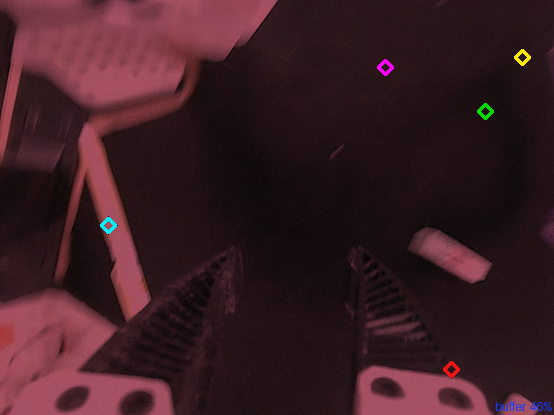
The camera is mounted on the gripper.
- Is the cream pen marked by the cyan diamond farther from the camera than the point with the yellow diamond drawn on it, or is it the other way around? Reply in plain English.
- The point with the yellow diamond drawn on it is further.
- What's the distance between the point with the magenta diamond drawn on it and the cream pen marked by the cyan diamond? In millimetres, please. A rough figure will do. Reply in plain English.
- Approximately 218 millimeters.
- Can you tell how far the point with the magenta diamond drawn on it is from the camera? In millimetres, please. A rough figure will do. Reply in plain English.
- I'd say 283 millimeters.
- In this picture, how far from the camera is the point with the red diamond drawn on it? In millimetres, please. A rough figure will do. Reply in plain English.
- The camera is 83 millimeters from the point with the red diamond drawn on it.
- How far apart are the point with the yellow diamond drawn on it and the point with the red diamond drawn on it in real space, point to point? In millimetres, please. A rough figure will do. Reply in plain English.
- My estimate is 337 millimeters.
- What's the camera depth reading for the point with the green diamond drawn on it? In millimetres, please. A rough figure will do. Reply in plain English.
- Roughly 319 millimeters from the viewpoint.
